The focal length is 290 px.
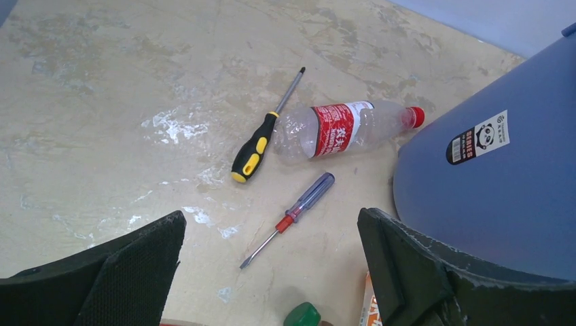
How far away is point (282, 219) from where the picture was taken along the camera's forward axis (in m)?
0.36

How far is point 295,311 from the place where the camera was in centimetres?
33.3

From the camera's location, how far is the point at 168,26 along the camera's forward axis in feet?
1.32

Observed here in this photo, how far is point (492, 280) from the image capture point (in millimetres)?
62

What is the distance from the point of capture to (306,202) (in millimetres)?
373

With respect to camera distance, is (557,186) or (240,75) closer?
(557,186)

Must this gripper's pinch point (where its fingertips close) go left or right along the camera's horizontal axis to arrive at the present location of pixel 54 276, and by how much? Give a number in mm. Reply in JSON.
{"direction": "left", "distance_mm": 50}

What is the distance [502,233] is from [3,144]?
0.51 m

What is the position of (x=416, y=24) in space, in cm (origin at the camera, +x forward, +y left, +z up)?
(53.2, -22.7, 25.6)

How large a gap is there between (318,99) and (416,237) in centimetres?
35.4

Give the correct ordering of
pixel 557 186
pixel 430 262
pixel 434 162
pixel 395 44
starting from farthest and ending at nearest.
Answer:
1. pixel 395 44
2. pixel 434 162
3. pixel 557 186
4. pixel 430 262

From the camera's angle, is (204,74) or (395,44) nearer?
(204,74)

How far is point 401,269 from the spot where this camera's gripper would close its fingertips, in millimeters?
68

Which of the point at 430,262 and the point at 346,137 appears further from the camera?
the point at 346,137

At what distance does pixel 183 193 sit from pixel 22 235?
0.16m

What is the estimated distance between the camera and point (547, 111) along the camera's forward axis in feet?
0.65

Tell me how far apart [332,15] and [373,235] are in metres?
0.45

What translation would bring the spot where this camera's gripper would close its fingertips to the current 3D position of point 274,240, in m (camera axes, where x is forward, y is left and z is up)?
(0.217, 0.014, -0.071)

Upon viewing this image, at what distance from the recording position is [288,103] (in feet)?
1.38

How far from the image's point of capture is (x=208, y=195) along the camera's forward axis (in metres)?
0.36

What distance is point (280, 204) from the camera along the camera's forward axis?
14.94 inches

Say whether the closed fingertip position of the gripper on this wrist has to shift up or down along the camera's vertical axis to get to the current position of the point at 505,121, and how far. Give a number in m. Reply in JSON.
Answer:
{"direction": "up", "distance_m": 0.058}

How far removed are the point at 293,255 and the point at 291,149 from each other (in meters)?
0.13

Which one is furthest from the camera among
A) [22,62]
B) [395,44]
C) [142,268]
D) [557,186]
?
[395,44]

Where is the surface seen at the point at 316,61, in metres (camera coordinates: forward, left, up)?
(0.452, -0.039, 0.159)

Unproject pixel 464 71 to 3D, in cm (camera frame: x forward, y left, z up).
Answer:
(53.1, -31.6, 16.9)

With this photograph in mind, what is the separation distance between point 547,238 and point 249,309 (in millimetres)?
290
